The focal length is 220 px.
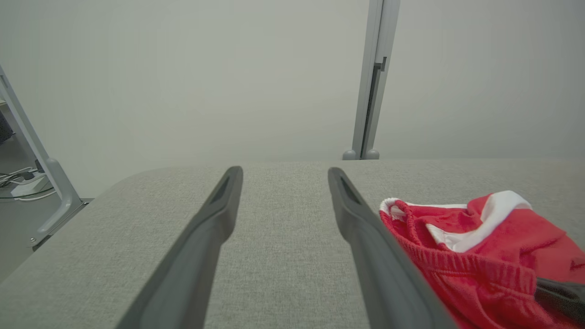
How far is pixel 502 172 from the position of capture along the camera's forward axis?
13.47 inches

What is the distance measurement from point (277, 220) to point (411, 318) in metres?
0.226

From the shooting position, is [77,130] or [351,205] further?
[77,130]

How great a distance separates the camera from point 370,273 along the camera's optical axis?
63mm

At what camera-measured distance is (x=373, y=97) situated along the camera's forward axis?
62.3cm

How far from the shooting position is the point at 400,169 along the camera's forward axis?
36.8cm

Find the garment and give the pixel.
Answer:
(480,255)

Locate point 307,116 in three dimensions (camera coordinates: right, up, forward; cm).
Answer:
(4.6, 11.6, 64.4)

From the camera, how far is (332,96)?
2.013ft

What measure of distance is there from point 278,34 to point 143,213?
0.476m

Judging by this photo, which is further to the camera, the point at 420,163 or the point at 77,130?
the point at 77,130

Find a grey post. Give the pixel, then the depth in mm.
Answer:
(372, 91), 621 mm

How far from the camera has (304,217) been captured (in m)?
0.270

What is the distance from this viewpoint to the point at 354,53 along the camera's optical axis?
55.8 centimetres

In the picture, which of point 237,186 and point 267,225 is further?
point 267,225

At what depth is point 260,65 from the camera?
57.7 centimetres

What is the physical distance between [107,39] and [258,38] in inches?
15.28

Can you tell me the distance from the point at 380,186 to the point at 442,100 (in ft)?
1.496

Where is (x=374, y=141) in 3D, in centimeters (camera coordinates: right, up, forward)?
(25.1, 4.8, 68.2)
